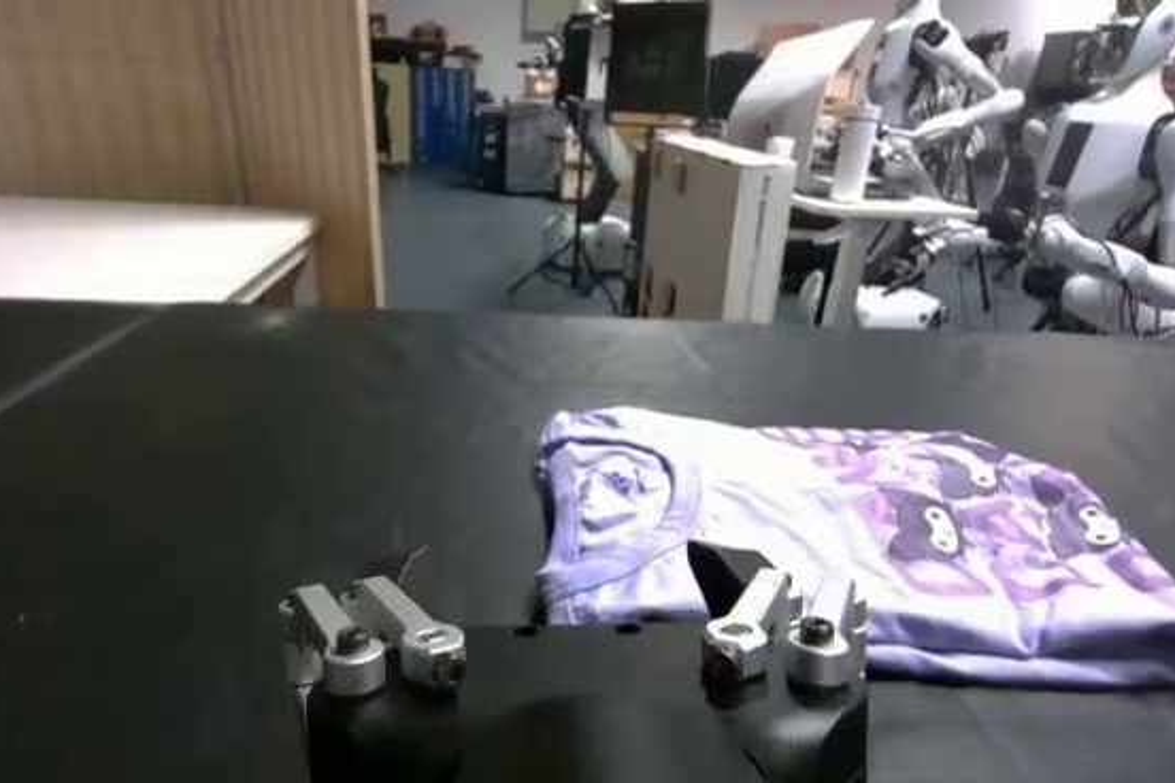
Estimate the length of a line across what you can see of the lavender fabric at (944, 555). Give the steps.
Real span ≈ 28.4 cm
Opposite edges: (556, 527), (1168, 572)
Span in pixels = √((1168 − 556)² + (572 − 527)²) = 614 px
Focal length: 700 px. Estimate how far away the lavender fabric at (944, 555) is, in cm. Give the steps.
Depth = focal length × real span ÷ span in pixels = 700 × 28.4 ÷ 614 = 32.4 cm
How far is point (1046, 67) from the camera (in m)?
6.911
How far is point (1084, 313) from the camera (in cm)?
184.8
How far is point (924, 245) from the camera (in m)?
2.165
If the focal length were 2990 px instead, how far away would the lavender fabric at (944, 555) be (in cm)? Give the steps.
Depth = focal length × real span ÷ span in pixels = 2990 × 28.4 ÷ 614 = 138.3 cm
